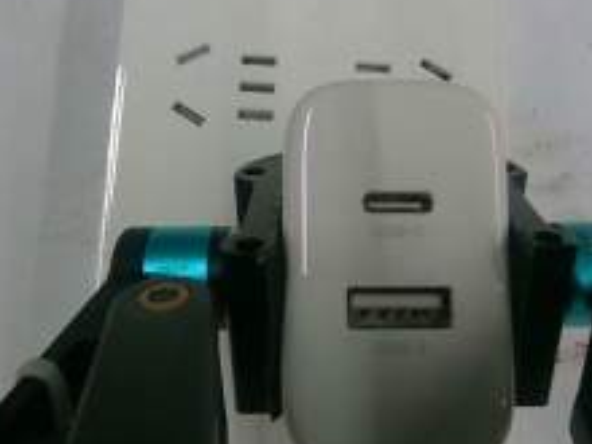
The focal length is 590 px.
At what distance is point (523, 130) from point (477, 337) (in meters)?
0.094

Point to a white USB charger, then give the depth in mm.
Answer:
[396,278], 86 mm

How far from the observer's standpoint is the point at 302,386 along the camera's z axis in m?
0.085

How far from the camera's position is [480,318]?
8.4 cm

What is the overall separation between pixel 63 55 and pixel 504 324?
134 mm

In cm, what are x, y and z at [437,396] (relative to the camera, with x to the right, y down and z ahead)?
(2.0, 2.5, 8.2)

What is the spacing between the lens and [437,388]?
8.3 centimetres

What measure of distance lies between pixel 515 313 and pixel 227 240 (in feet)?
0.145

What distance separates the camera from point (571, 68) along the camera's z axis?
163 mm

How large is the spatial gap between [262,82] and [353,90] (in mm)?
40

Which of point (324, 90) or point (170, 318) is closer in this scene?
point (170, 318)

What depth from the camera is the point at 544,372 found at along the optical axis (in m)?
0.087

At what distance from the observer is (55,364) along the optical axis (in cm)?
7.3

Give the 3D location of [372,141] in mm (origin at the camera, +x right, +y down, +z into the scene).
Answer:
(12, -12, 91)

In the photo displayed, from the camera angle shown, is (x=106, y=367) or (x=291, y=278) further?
(x=291, y=278)

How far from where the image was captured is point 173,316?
73 millimetres

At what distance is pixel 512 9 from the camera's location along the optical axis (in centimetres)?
16.6

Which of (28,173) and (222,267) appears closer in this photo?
(222,267)
